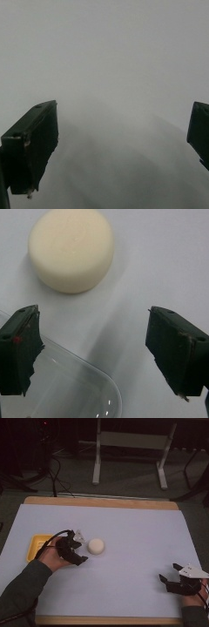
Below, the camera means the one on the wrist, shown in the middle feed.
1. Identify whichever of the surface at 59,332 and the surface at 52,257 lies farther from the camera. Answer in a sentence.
Comparing the surface at 52,257 and the surface at 59,332, the more distant object is the surface at 59,332.
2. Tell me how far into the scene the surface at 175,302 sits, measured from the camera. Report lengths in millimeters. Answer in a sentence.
The range from the camera to the surface at 175,302 is 163 millimetres.
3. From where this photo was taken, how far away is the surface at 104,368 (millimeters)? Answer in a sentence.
The estimated depth of the surface at 104,368 from the camera is 146 millimetres.
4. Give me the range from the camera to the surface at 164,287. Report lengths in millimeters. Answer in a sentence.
The range from the camera to the surface at 164,287 is 166 millimetres.
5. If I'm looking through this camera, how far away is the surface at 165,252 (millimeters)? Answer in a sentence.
Looking through the camera, the surface at 165,252 is about 175 millimetres away.
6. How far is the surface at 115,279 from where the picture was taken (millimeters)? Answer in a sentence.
Along the camera's viewing axis, the surface at 115,279 is 167 millimetres out.
